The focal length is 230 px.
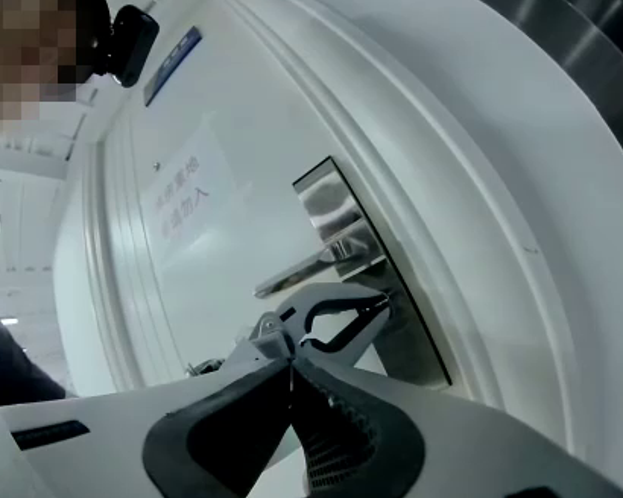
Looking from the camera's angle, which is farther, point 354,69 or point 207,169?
point 207,169

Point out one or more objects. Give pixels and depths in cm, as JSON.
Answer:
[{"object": "plate", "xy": [350, 249], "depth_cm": 29.0}]

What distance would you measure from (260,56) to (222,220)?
13.33 inches

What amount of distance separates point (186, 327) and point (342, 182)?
42.1 cm

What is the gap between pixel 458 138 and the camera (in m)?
0.197

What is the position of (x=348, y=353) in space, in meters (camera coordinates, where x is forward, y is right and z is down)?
(0.210, 0.037, 0.099)

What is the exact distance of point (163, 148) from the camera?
1.614 ft

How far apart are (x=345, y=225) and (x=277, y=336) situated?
168mm

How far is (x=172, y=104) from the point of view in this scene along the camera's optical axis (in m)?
0.489

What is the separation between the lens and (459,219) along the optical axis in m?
0.209

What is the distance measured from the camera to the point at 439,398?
2.78 inches

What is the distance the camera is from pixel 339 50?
25.2cm

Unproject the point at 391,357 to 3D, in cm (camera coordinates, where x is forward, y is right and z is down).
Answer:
(26.5, 10.0, 13.3)

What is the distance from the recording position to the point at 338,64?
0.257 metres

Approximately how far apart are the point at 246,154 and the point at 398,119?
254 mm

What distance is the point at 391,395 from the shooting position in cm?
7.5

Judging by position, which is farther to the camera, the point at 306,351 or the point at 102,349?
the point at 102,349

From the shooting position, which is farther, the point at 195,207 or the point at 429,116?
the point at 195,207
